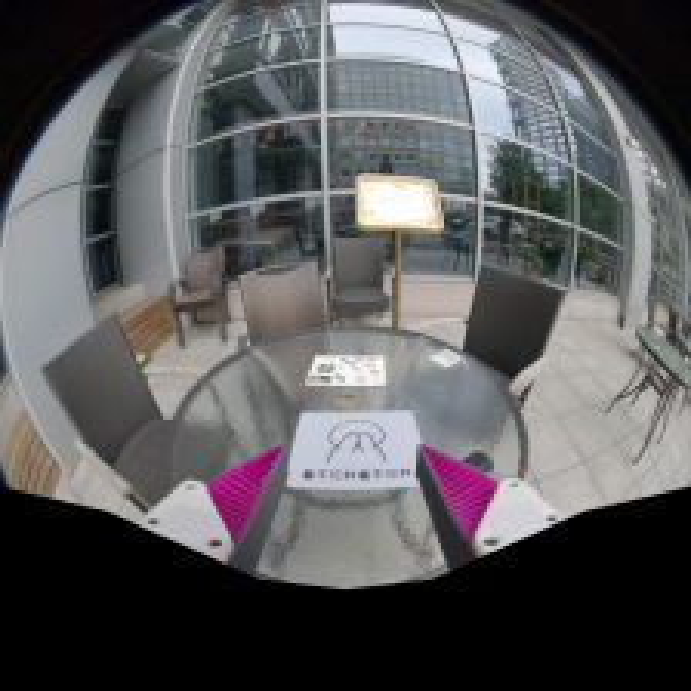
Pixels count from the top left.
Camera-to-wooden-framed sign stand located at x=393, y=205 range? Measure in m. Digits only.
1.19

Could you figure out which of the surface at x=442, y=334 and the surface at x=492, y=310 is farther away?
surface at x=442, y=334

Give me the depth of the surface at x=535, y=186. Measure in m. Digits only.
2.42

